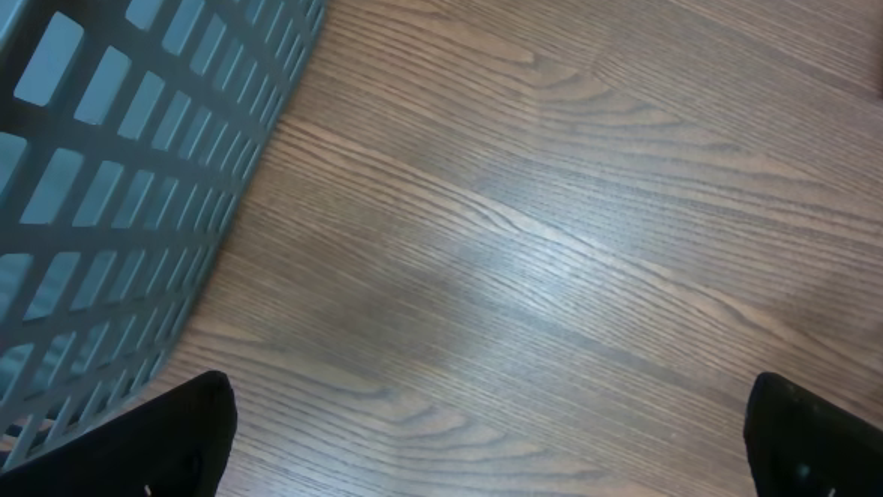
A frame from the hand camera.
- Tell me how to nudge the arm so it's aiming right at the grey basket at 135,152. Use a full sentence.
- The alignment correction needed for the grey basket at 135,152 in the gripper's frame is 13.8 centimeters left and 1.5 centimeters up.
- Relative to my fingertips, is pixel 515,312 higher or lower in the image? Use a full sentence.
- In the image, pixel 515,312 appears higher than the fingertips.
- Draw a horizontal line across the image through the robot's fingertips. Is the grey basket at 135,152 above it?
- Yes.
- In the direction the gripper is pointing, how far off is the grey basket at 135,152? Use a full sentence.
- The approach-axis offset between the TCP and the grey basket at 135,152 is 11.5 centimeters.
